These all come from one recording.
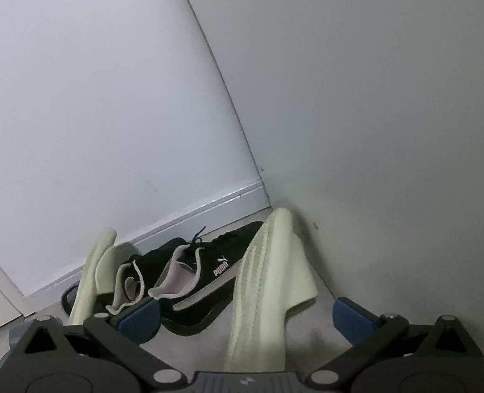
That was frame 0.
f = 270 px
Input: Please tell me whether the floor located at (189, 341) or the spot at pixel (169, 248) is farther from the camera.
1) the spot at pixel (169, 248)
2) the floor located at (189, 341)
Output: 1)
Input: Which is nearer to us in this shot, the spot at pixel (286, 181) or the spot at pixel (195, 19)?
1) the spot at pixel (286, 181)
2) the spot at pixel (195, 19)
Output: 1)
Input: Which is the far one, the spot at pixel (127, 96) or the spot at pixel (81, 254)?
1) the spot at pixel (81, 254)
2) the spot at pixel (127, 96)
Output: 1)
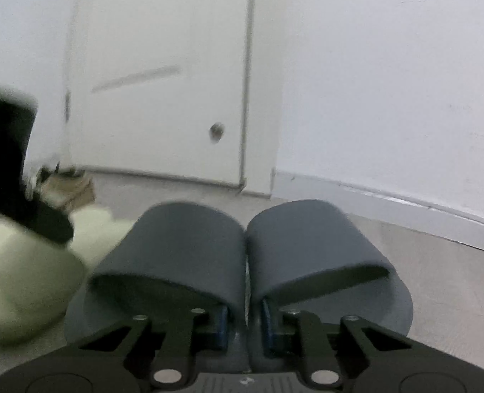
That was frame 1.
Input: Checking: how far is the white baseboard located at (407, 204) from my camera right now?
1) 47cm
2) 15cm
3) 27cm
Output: 1)
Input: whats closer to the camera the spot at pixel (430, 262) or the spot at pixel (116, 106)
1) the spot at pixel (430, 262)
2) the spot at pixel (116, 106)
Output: 1)
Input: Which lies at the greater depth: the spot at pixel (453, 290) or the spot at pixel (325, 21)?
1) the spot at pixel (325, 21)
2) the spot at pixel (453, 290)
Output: 1)
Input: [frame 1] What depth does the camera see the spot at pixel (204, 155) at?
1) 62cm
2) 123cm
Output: 1)
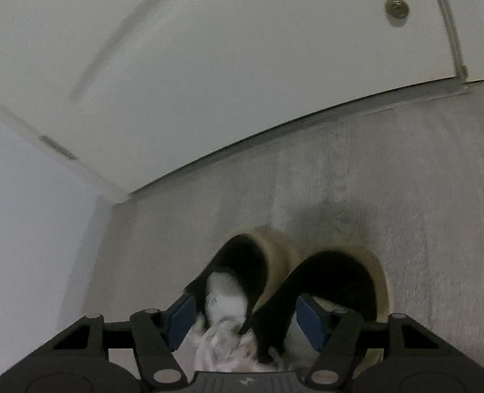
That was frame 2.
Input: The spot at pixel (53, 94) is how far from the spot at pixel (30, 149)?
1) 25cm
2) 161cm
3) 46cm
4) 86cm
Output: 1)
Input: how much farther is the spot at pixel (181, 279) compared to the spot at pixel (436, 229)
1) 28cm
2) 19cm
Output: 2)
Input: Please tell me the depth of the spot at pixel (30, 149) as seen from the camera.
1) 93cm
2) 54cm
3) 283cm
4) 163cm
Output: 2)
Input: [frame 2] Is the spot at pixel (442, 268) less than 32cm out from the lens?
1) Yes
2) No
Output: 1)
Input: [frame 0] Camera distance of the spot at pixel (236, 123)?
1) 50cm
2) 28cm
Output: 1)
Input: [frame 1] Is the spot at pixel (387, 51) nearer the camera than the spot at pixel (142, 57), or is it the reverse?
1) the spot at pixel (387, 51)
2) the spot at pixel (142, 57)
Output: 1)
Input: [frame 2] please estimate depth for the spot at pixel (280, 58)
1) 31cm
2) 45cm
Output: 1)
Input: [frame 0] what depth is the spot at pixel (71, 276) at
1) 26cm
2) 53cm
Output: 2)
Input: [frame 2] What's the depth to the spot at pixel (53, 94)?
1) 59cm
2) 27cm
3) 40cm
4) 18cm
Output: 3)
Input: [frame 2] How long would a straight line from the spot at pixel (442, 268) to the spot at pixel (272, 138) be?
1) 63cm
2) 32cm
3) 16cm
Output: 2)
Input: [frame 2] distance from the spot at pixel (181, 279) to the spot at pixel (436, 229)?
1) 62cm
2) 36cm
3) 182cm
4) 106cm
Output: 2)
